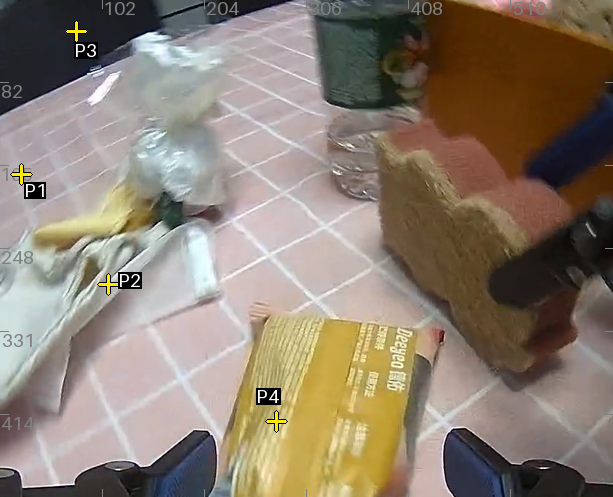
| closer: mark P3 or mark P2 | mark P2 |
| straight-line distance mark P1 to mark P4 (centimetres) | 37 |
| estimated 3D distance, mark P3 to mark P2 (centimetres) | 51 |
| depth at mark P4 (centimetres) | 18 |
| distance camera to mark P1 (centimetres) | 44 |
